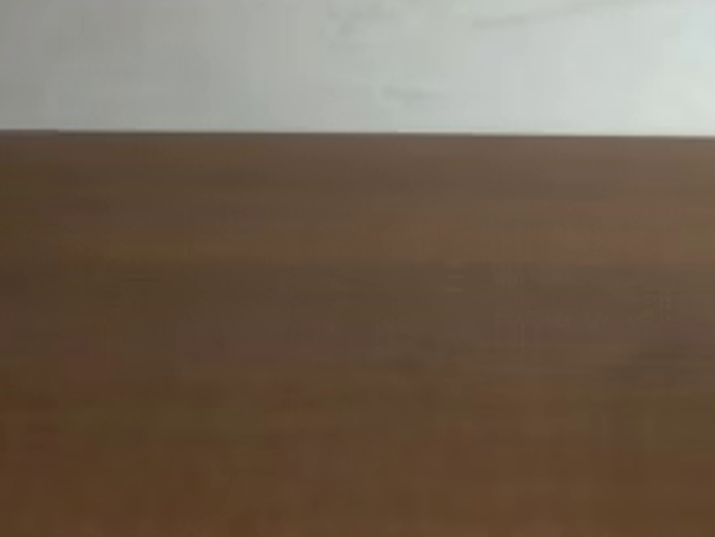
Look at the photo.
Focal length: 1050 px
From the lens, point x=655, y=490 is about 35.3 cm away.
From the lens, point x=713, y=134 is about 61.6 cm away.
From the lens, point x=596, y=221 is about 52.7 cm away.
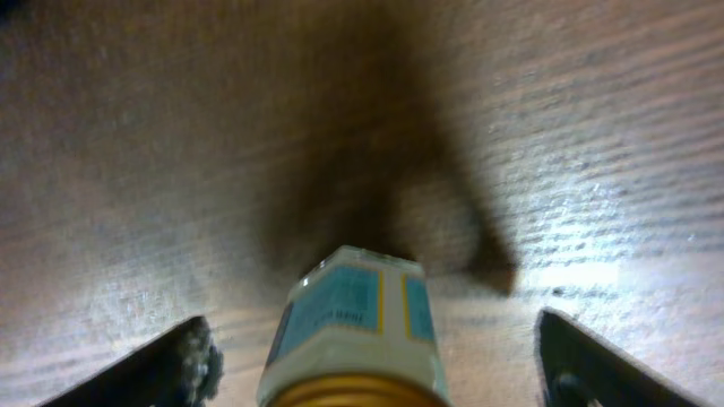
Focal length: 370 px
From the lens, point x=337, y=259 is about 9.9 cm away.
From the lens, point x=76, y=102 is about 8.8 cm away.
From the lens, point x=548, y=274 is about 10.3 cm away.
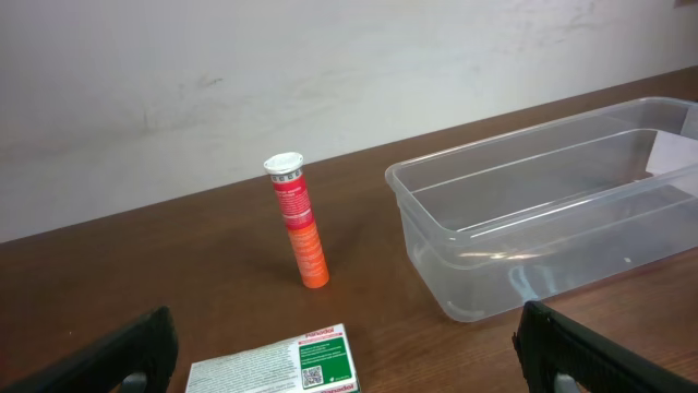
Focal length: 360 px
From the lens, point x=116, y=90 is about 52.6 cm away.
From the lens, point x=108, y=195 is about 59.1 cm away.
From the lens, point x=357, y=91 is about 60.9 cm away.
